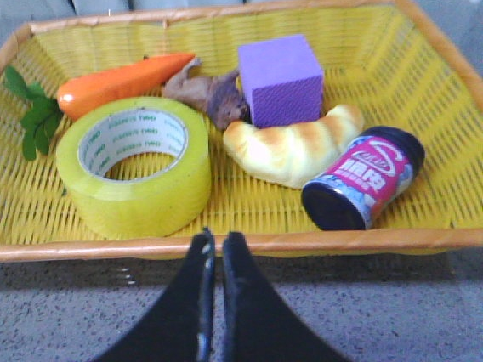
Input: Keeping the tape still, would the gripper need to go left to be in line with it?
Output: yes
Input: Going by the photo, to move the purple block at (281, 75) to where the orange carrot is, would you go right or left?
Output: left
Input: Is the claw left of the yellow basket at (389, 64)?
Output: yes
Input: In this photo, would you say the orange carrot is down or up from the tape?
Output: up
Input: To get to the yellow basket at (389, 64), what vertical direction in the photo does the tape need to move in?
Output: up
